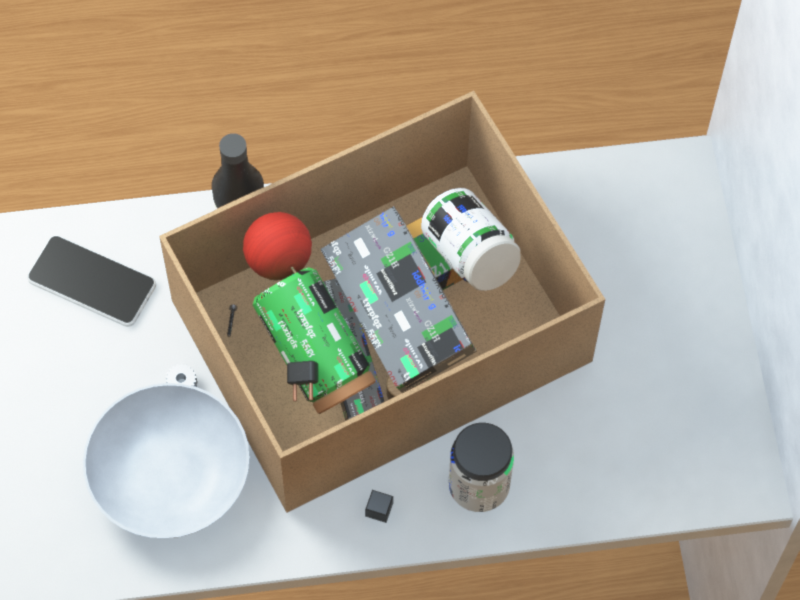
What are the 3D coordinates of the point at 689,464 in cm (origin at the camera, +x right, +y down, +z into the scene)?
(33.1, 18.8, 258.9)

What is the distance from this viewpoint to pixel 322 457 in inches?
97.14

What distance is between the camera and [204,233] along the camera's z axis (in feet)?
8.388

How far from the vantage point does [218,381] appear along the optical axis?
2.601m

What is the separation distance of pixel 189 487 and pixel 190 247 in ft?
0.893

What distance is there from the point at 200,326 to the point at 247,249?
0.332 ft

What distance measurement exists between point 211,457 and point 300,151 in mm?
1101

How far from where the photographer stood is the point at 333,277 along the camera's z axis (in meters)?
2.684

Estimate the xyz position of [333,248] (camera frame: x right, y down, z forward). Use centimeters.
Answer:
(-7.5, -5.8, 256.7)

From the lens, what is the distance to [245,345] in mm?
2646

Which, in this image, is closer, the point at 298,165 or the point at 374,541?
the point at 374,541

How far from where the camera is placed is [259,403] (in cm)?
261.4

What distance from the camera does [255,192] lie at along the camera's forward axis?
254.3 cm

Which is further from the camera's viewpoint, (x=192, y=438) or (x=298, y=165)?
(x=298, y=165)

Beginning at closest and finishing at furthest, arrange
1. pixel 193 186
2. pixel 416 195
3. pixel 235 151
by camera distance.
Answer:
pixel 235 151 → pixel 416 195 → pixel 193 186

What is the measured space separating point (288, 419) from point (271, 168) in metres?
1.043

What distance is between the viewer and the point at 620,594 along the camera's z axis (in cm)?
329.0
